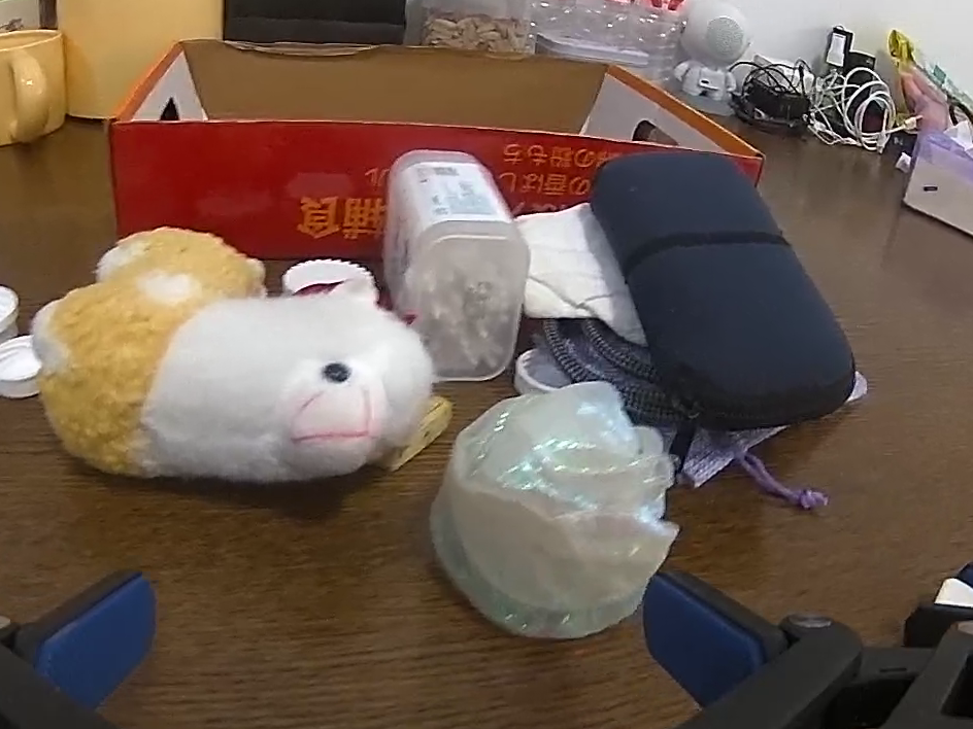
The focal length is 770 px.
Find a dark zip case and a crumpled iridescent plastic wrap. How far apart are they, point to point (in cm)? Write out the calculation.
Dark zip case: pixel (726, 286), depth ≈ 25.0 cm
Crumpled iridescent plastic wrap: pixel (551, 512), depth ≈ 17.0 cm
Gap across the image ≈ 10.1 cm
Depth gap = 25.0 - 17.0 = 8.0 cm
Total distance = √(gap across the image² + depth gap²) = √(10.1² + 8.0²) = 12.9 cm
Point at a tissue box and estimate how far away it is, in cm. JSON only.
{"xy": [958, 181], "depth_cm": 55.8}
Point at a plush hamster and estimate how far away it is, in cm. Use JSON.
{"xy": [230, 368], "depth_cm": 20.2}
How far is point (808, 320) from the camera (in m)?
0.239
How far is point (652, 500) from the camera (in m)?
0.185
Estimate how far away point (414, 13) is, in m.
0.702
